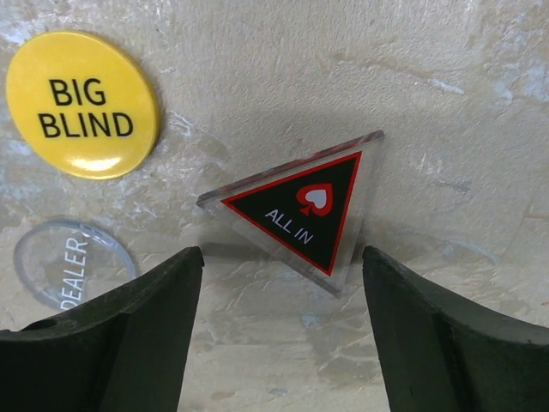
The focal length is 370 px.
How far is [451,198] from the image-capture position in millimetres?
139

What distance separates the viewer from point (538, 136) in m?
0.13

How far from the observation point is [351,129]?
129 millimetres

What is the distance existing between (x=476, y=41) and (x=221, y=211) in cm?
10.4

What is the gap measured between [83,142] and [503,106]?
5.69 inches

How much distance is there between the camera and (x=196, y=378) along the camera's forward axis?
0.19 m

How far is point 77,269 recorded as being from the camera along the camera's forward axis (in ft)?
0.53

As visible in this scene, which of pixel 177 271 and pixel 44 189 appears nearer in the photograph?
pixel 177 271

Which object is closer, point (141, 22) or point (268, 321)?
point (141, 22)

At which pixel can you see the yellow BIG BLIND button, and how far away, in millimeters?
(82, 103), 126 millimeters

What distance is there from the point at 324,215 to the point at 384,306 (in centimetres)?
4.1

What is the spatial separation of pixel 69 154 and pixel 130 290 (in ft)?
0.22

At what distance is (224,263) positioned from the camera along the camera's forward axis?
0.521 ft

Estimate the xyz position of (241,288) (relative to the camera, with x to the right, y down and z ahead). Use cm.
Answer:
(-1.4, 3.7, 16.5)

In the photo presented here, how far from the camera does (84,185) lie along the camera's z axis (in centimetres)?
14.6

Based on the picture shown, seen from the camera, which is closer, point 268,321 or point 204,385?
point 268,321

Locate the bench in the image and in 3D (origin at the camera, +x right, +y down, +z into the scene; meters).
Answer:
(472, 86), at (0.065, -0.039, 0.120)

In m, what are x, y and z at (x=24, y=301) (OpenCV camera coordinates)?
(-0.117, 0.045, 0.176)

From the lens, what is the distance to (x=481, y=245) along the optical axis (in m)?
0.15
